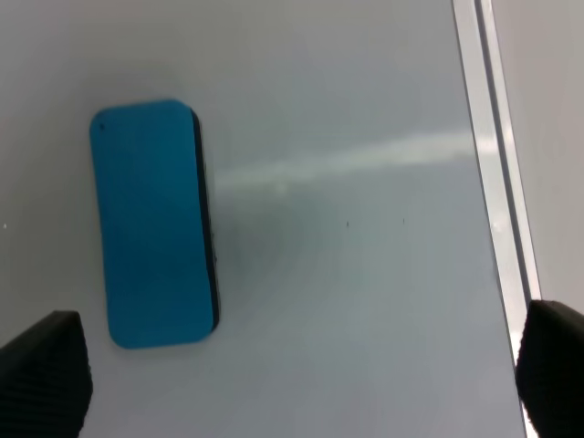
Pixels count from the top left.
Input: The eraser at column 156, row 224 — how wide is it in reality? Report lengths in millimetres. Return JSON.
Output: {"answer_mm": 52}
Input: Report the longest visible dimension of the eraser at column 156, row 224. Report lengths in millimetres. Return JSON.
Output: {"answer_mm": 113}
Input: Next, the distance between the whiteboard at column 297, row 384 and the eraser at column 156, row 224. Report lengths in millimetres. Return JSON.
Output: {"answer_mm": 98}
